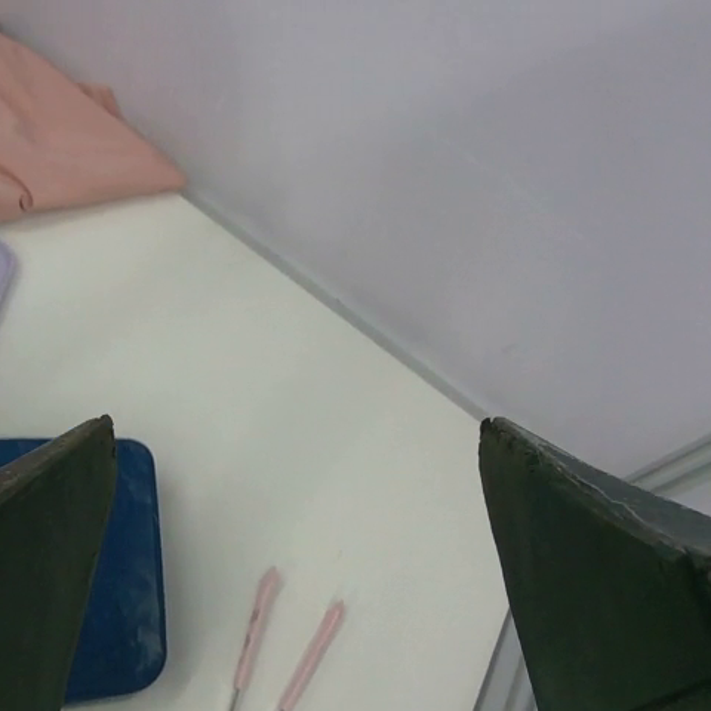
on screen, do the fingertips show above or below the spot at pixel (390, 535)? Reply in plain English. The fingertips appear above the spot at pixel (390, 535) in the image.
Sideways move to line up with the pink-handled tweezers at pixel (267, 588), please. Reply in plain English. Roughly 28 millimeters left.
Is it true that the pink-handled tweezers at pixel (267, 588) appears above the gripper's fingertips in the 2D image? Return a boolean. False.
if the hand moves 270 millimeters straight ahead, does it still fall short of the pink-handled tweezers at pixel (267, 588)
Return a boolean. false
